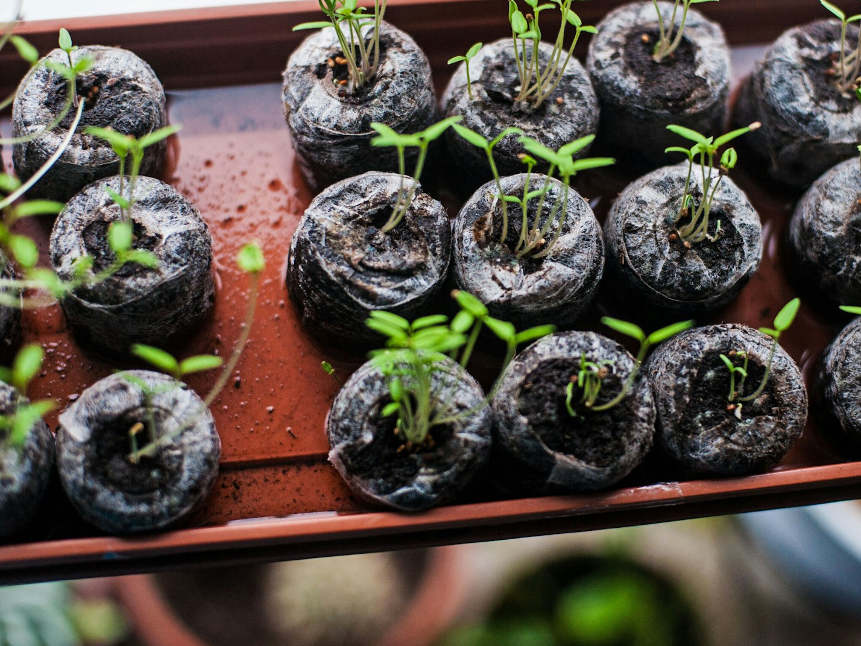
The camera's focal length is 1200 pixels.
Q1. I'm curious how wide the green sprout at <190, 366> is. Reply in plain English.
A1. Edge to edge, the green sprout at <190, 366> spans 22 millimetres.

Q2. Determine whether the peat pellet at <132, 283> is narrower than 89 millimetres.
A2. Yes

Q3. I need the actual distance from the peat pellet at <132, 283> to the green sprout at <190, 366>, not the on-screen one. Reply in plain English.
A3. The actual distance between the peat pellet at <132, 283> and the green sprout at <190, 366> is close to 39 millimetres.

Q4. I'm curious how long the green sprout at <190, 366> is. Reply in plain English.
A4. From one end to the other, the green sprout at <190, 366> is roughly 56 millimetres.

